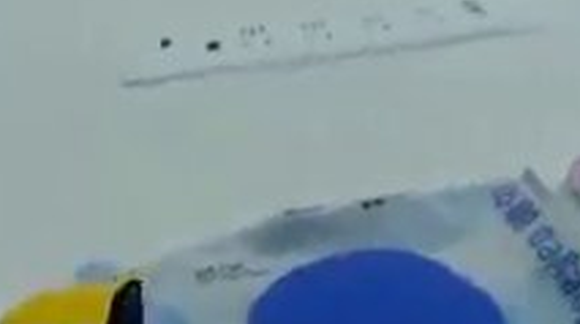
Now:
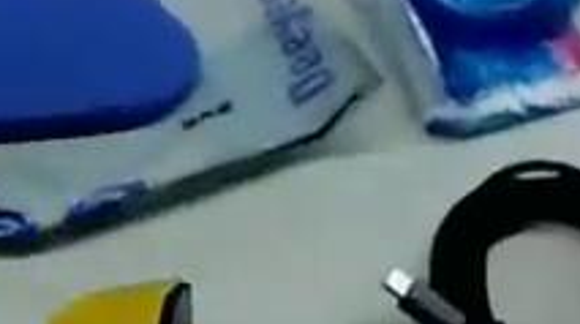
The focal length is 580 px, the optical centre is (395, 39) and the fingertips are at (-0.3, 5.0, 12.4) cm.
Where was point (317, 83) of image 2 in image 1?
out of view
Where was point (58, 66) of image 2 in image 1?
out of view
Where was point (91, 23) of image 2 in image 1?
[400, 303]
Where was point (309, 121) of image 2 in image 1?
out of view
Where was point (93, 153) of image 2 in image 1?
out of view
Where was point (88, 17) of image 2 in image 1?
[396, 299]
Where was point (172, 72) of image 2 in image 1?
out of view
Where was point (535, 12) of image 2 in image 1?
out of view
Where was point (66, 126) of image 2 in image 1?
out of view
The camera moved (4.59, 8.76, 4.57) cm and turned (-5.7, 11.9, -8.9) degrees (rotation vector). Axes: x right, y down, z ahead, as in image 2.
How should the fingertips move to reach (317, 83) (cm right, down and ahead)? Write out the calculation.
In image 1: out of view, so can't triangulate
Depth: about 19.1 cm
Right of the camera = (x - centre x) * depth / focal length = (317 - 395) * 19.1 / 580 = -2.6 cm
Down from the camera = (y - centre y) * depth / focal length = (83 - 39) * 19.1 / 580 = 1.4 cm
Offset = (right, down, depth) - fingertips = (-2.6, 1.4, 19.1) - (-0.3, 5.0, 12.4) = (-2.3, -3.6, 6.7) cm
If I closed now, would that point be between the fingertips? no
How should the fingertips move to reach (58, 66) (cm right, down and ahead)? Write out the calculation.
In image 1: out of view, so can't triangulate
Depth: about 15.8 cm
Right of the camera: about -10.5 cm
Down from the camera: about 0.9 cm
Offset = (right, down, depth) - fingertips = (-10.5, 0.9, 15.8) - (-0.3, 5.0, 12.4) = (-10.2, -4.1, 3.4) cm
If I closed now, would that point be between the fingertips? no
